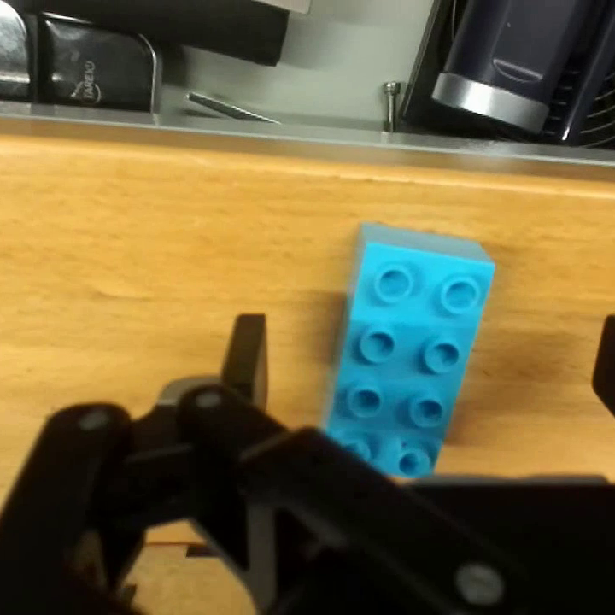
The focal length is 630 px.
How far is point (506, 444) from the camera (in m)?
0.194
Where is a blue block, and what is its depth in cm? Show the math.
Location: (409, 359)
Edge pixels: (341, 340), (466, 364)
Span in pixels = √((466 - 341)² + (364 - 340)²) = 127 px
Physical span ≈ 3.2 cm
Distance from the camera = focal length · physical span / span in pixels = 630 · 3.2 / 127 = 15.9 cm
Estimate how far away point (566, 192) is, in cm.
16.1
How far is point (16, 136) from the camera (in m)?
0.159
